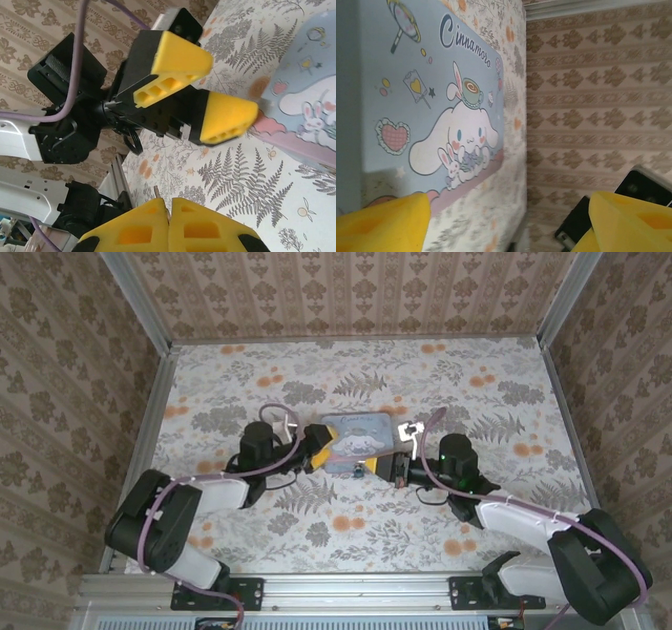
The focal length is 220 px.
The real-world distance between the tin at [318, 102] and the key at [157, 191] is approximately thirty-three centimetres.
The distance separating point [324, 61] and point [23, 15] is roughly sixty-nine centimetres.
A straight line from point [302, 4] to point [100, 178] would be seventy-two centimetres long.
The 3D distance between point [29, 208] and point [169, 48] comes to thirty-seven centimetres.
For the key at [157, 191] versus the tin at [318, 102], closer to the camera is the tin.
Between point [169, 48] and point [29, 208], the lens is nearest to point [169, 48].
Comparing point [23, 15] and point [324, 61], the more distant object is point [23, 15].
